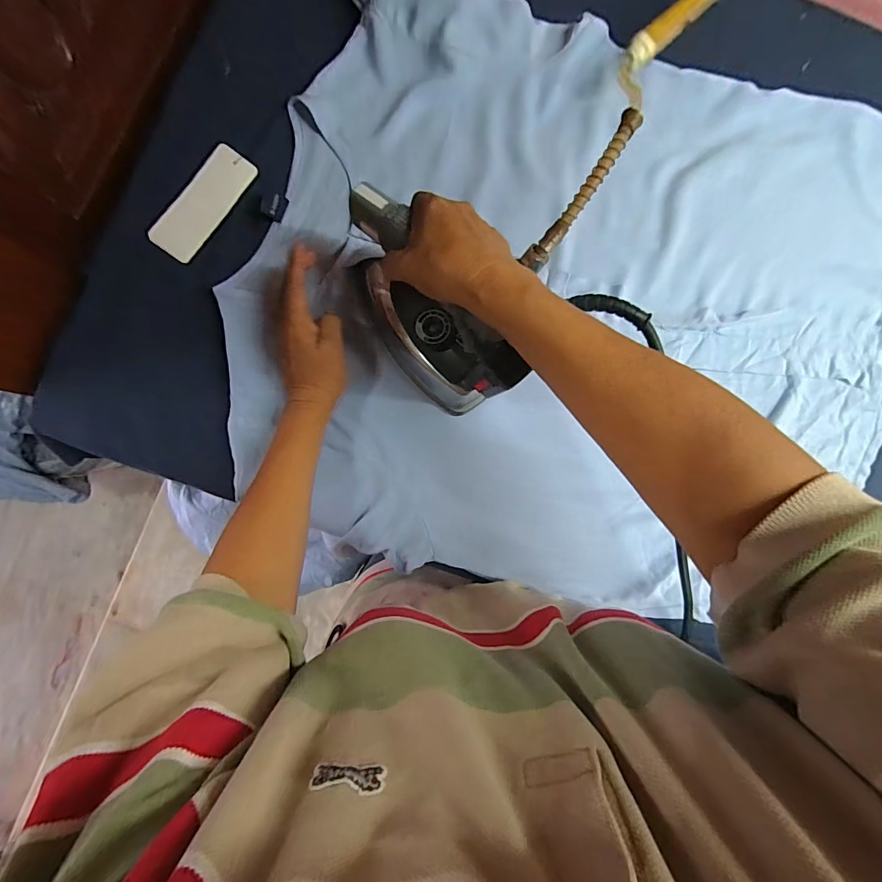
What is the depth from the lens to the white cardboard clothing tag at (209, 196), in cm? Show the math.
Opposite edges: (240, 155), (164, 252)
True size parallel to the image plane ≈ 12.3 cm
Size in the image = √((240 − 164)² + (252 − 155)²) = 123 px
Focal length ≈ 410 px
Distance = focal length × true size / size in the image = 410 × 12.3 / 123 = 41.0 cm
